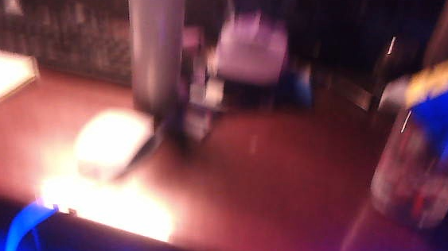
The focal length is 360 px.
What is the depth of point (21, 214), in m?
0.329
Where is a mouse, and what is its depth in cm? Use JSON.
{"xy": [111, 141], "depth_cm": 39.3}
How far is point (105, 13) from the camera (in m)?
0.803
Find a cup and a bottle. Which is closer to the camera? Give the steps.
Cup: pixel (415, 172), depth ≈ 31.6 cm
Bottle: pixel (155, 46), depth ≈ 44.2 cm
Depths: 31.6 < 44.2
Closer to the camera: cup
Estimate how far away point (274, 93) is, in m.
0.563
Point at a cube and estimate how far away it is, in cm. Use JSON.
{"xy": [434, 100], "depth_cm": 29.7}
